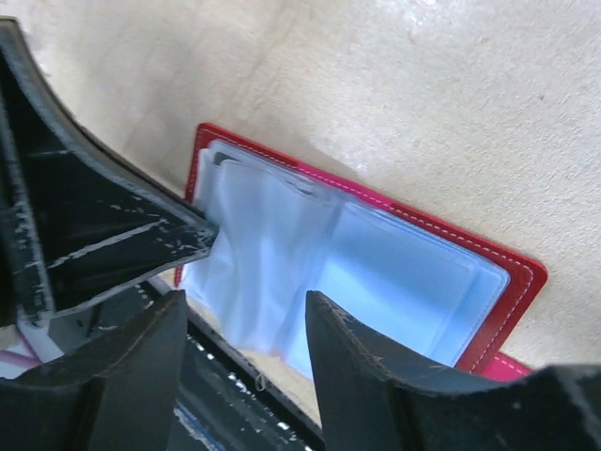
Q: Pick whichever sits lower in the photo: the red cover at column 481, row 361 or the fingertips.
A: The red cover at column 481, row 361 is lower in the photo.
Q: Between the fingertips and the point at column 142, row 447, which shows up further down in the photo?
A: The point at column 142, row 447 is further down in the photo.
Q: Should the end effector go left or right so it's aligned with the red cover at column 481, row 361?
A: Confirmed: right.
